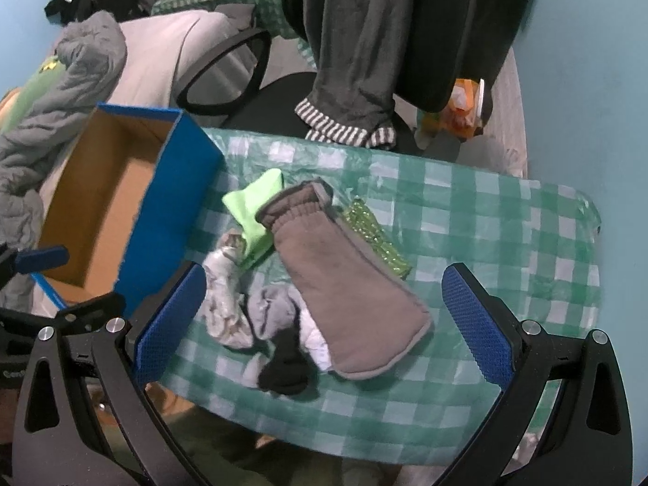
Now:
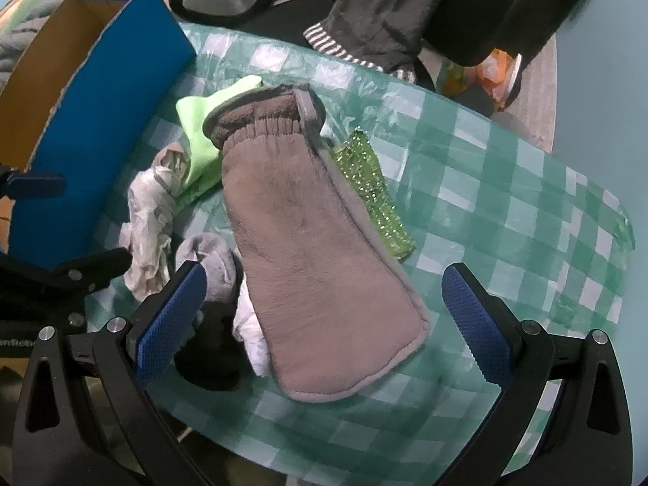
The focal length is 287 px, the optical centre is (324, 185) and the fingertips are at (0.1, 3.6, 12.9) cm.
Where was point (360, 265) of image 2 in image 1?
[377, 284]
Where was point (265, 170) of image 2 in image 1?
[305, 237]
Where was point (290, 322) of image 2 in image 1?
[339, 325]
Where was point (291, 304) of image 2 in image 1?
[336, 314]
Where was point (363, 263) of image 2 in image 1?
[379, 283]
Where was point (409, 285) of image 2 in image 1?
[413, 293]
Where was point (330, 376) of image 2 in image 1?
[371, 357]
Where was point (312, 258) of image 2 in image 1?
[345, 284]
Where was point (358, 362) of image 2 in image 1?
[388, 345]
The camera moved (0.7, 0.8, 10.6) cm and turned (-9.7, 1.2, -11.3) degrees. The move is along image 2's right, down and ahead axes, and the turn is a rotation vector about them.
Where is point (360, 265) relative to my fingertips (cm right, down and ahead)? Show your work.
In image 1: (377, 284)
Lens distortion: too large to triangulate
Depth ≈ 17.5 cm
Right of the camera ≈ 2.3 cm
Down from the camera ≈ 5.0 cm
From the fingertips = (right, down, depth) - fingertips = (2.3, 5.0, 17.5) - (0.1, 3.6, 12.9) = (2.2, 1.4, 4.6) cm
Between the fingers? no
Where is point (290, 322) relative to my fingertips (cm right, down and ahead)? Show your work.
In image 1: (339, 325)
Lens distortion: too large to triangulate
Depth ≈ 14.4 cm
Right of the camera ≈ -1.9 cm
Down from the camera ≈ 7.5 cm
From the fingertips = (right, down, depth) - fingertips = (-1.9, 7.5, 14.4) - (0.1, 3.6, 12.9) = (-2.0, 3.9, 1.5) cm
Between the fingers? no
